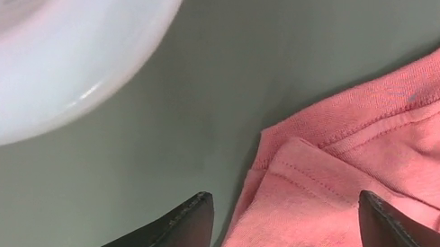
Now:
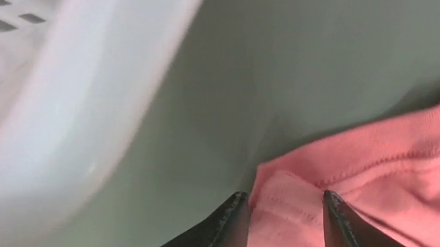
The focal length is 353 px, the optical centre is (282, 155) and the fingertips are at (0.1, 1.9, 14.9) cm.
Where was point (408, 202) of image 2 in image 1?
[408, 155]
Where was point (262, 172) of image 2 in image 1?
[265, 137]
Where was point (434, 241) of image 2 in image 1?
[435, 193]
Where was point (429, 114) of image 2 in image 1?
[425, 66]
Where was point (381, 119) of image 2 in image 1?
[377, 75]
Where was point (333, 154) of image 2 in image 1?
[333, 114]
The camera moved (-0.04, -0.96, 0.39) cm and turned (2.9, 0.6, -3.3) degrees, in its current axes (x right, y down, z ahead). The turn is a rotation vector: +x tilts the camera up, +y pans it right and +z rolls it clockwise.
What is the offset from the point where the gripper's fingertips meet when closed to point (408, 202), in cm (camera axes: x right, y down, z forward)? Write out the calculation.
In image 1: (408, 155)
Lens distortion: small
Corrected for the turn = (408, 155) rotated by (-2.9, -0.6, 3.3) degrees = (403, 180)
Parallax in y = 180 − 202 = -22 px
Pixels from centre = 180 − 155 = 25 px
Depth = (focal length × move down − pixels from centre × move ahead) / parallax = (353 × (-0.96) − 25 × 0.39) / (-22) = (-338.88 − 9.75) / (-22) = -348.63 / (-22) = 15.8 cm
Right of the camera = (x − centre x) × depth / focal length = (408 − 282) × 15.8 / 353 = 5.6 cm
Down from the camera = (y − centre y) × depth / focal length = (202 − 155) × 15.8 / 353 = 2.1 cm
Offset = (right, down, depth) − fingertips = (5.6, 2.1, 15.8) − (0.1, 1.9, 14.9) = (5.5, 0.2, 0.9) cm
Is that point where the fingertips would close? no
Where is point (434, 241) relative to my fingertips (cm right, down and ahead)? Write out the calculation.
In image 1: (435, 193)
Lens distortion: small
Corrected for the turn = (435, 193) rotated by (-2.9, -0.6, 3.3) degrees = (429, 220)
Parallax in y = 220 − 241 = -21 px
Pixels from centre = 220 − 155 = 65 px
Depth = (focal length × move down − pixels from centre × move ahead) / parallax = (353 × (-0.96) − 65 × 0.39) / (-21) = (-338.88 − 25.35) / (-21) = -364.23 / (-21) = 17.3 cm
Right of the camera = (x − centre x) × depth / focal length = (434 − 282) × 17.3 / 353 = 7.4 cm
Down from the camera = (y − centre y) × depth / focal length = (241 − 155) × 17.3 / 353 = 4.2 cm
Offset = (right, down, depth) − fingertips = (7.4, 4.2, 17.3) − (0.1, 1.9, 14.9) = (7.3, 2.3, 2.4) cm
Is that point where the fingertips would close? no
